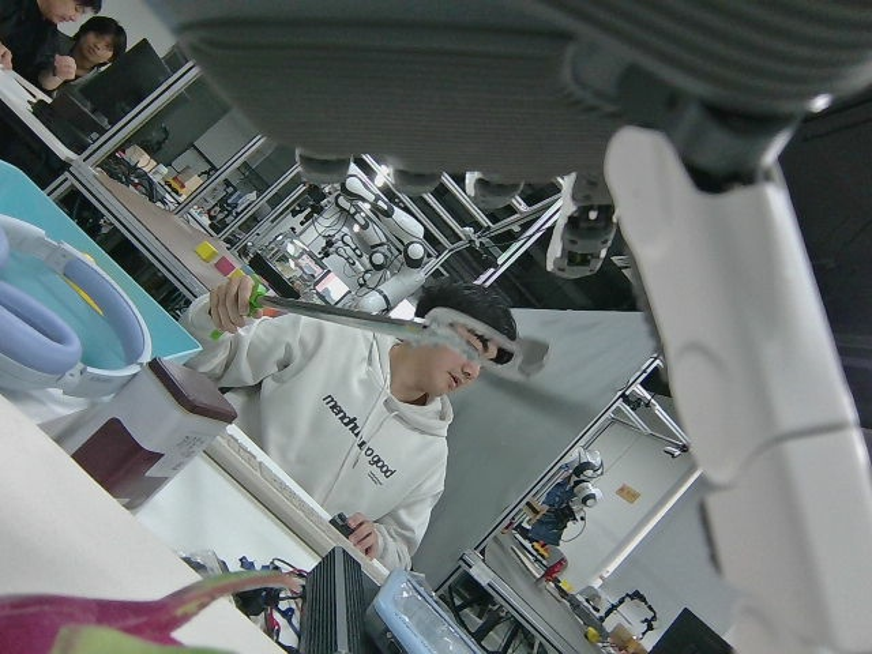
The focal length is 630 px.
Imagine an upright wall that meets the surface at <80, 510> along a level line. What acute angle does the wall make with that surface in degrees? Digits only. 90
